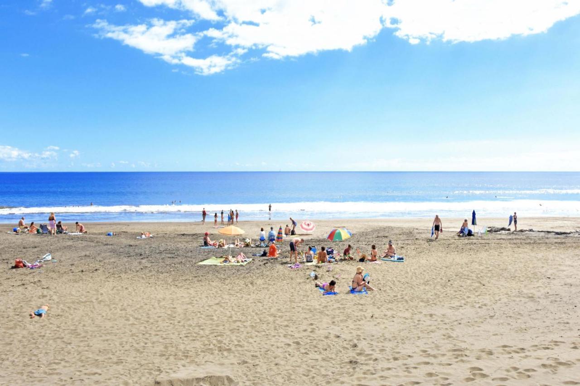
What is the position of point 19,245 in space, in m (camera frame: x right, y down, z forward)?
(-14.98, 2.88, 20.12)

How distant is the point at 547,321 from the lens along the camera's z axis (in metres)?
8.44

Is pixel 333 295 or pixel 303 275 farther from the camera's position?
pixel 303 275

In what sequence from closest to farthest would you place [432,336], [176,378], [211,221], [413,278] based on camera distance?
[176,378] < [432,336] < [413,278] < [211,221]

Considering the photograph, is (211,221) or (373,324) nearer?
(373,324)

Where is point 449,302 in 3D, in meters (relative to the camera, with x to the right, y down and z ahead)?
(4.40, 3.02, 10.05)

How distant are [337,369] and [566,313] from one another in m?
6.22

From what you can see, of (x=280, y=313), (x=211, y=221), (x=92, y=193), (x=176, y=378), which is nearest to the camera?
(x=176, y=378)

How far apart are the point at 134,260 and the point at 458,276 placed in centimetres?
1331

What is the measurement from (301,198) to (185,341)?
63158 millimetres

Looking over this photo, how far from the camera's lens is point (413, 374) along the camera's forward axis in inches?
246

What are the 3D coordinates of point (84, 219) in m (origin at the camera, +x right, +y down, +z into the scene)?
(-21.49, 2.75, 38.03)

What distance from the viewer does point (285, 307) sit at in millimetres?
9945

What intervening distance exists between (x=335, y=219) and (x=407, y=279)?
24236 millimetres

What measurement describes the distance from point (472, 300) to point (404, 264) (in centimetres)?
476

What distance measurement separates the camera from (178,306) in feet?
33.3

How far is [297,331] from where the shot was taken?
8.38 metres

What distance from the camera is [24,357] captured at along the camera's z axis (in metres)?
7.26

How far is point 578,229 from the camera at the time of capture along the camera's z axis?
2645 cm

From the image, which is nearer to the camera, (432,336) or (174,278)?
(432,336)

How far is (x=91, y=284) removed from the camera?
1230 cm

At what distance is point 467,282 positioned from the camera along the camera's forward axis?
11.9 m

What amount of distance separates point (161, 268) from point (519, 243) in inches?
677
